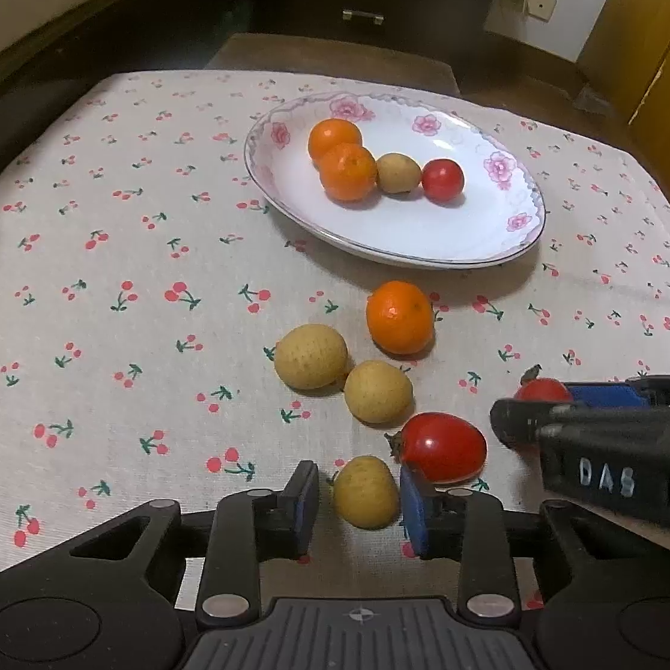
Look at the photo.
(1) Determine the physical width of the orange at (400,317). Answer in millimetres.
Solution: about 31 mm
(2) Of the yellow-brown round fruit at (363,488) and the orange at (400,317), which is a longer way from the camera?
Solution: the orange
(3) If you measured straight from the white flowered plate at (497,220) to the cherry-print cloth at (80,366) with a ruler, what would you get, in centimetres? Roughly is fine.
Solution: about 25 cm
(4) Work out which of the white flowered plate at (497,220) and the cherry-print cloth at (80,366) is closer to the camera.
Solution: the cherry-print cloth
